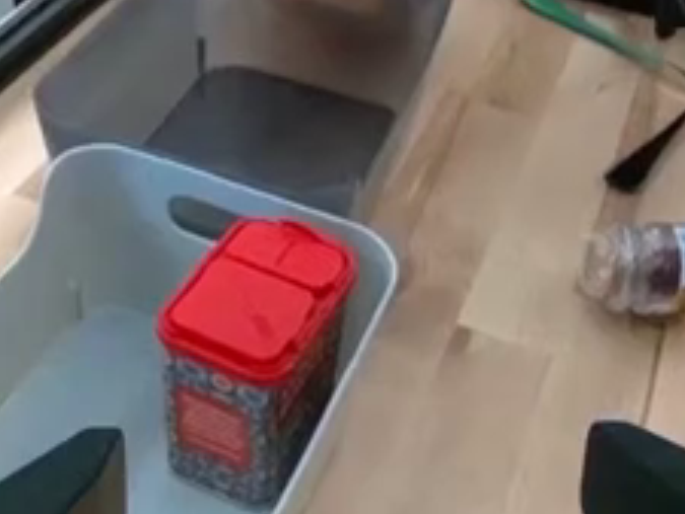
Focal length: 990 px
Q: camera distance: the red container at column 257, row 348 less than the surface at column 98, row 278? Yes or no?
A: yes
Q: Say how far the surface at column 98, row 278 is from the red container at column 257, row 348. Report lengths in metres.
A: I'd say 0.13 m.
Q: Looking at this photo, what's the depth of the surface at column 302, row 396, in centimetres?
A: Roughly 33 cm.
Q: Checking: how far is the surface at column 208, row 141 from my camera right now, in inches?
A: Roughly 20 in.
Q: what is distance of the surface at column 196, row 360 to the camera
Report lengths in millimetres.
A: It's about 306 mm away.
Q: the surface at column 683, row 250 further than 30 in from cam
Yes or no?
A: no
